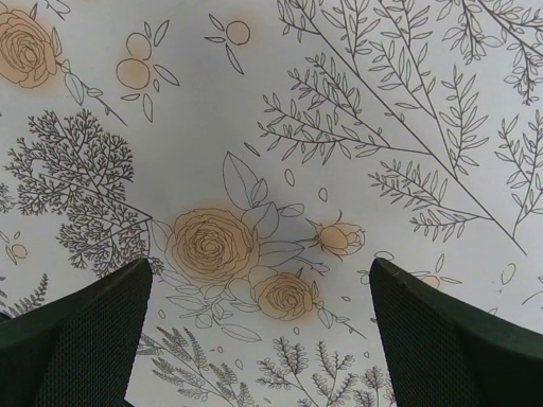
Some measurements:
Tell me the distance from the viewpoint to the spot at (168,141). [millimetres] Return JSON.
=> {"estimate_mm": 164}
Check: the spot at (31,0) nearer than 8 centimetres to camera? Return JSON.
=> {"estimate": false}
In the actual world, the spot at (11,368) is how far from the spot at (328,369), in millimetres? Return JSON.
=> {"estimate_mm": 169}
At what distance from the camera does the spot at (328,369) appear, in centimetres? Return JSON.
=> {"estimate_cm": 20.9}
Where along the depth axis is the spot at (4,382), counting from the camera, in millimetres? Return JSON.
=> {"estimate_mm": 65}
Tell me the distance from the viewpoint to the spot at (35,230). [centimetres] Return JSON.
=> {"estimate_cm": 18.4}
